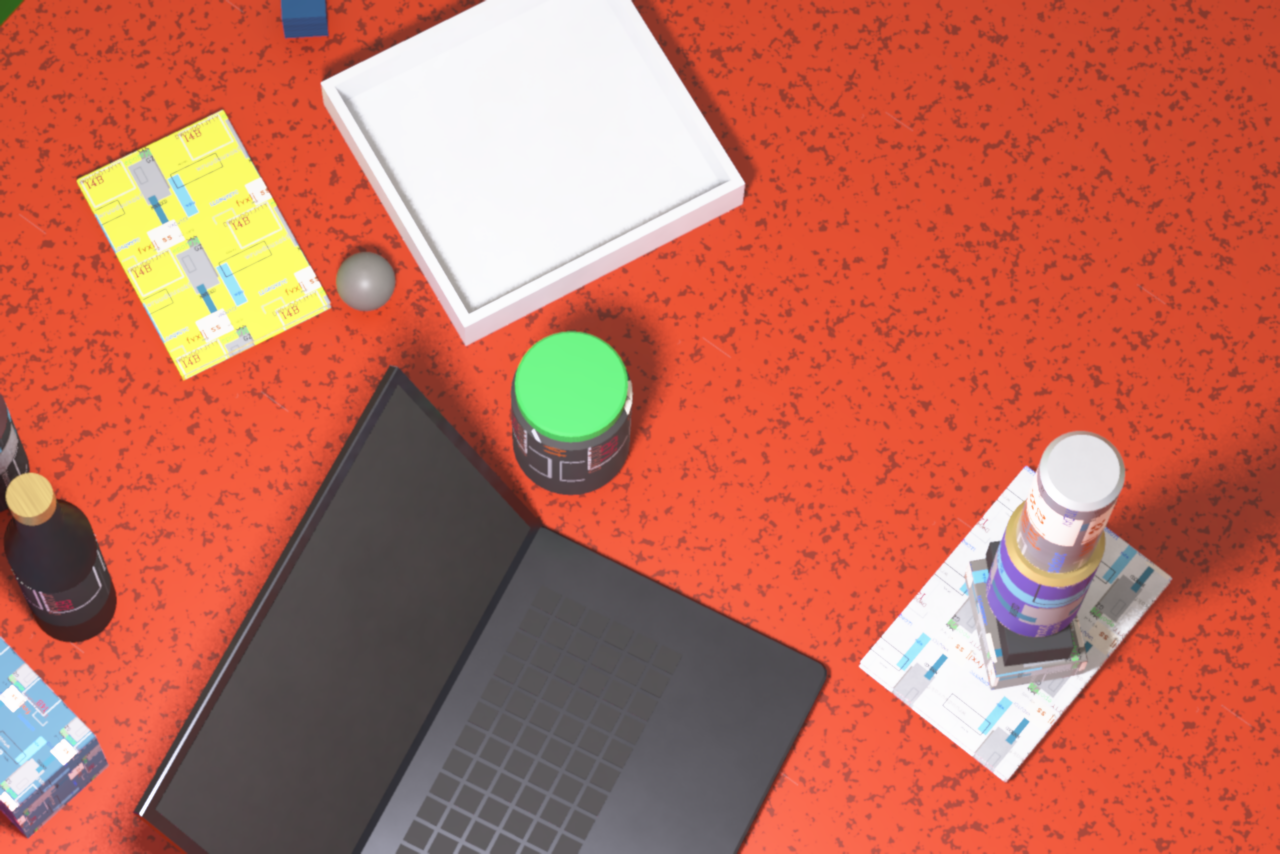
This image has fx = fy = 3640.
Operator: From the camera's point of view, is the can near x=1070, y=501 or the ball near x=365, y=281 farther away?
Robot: the ball
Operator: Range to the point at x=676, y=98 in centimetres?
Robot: about 268 centimetres
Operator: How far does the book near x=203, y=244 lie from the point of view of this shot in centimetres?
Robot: about 265 centimetres
